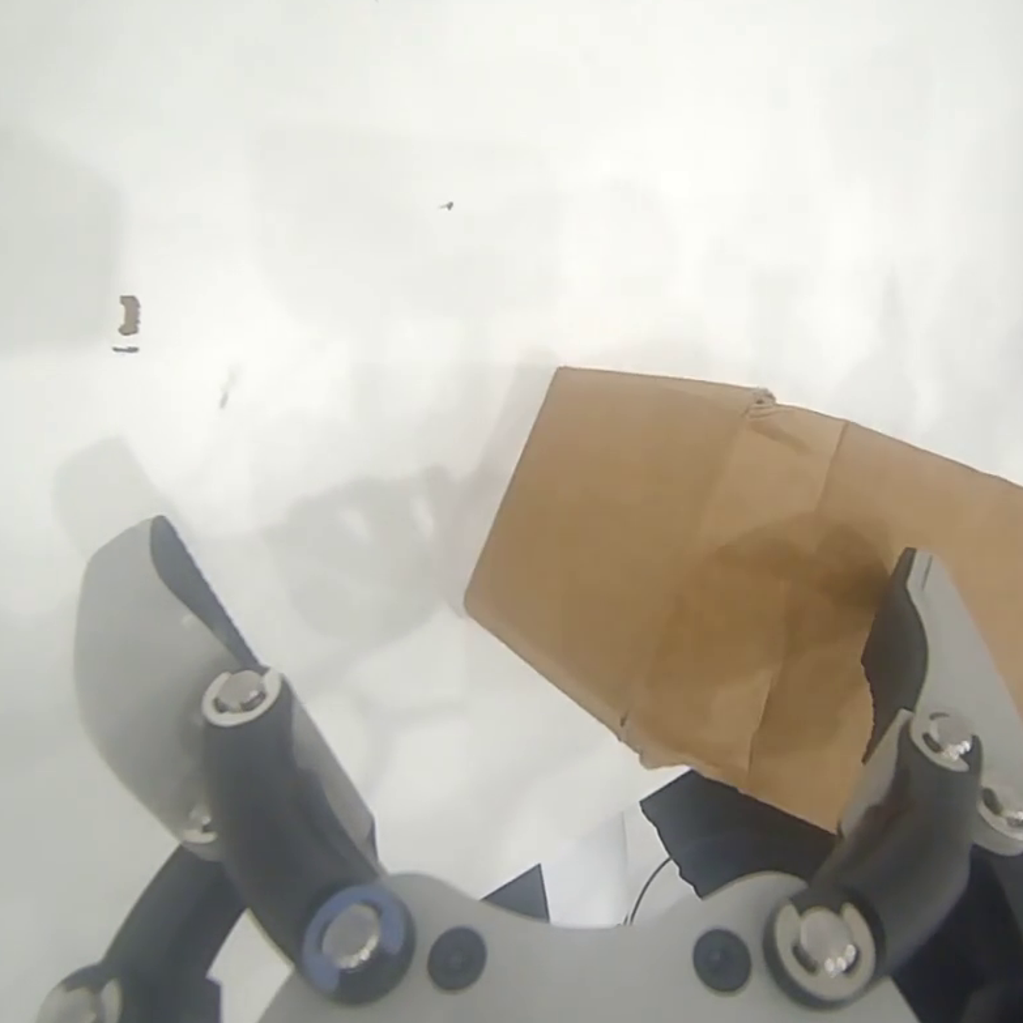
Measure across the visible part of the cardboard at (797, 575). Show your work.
True size ≈ 8.3 cm
Edges: (721, 778), (854, 425)
Size in pixels = √((854 - 721)² + (778 - 425)²) = 377 px
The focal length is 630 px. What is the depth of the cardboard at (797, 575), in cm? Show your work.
Depth = focal length · true size / size in pixels = 630 · 8.3 / 377 = 13.9 cm
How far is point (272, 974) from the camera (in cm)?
18.1
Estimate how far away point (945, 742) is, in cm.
8.2
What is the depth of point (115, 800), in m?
0.15
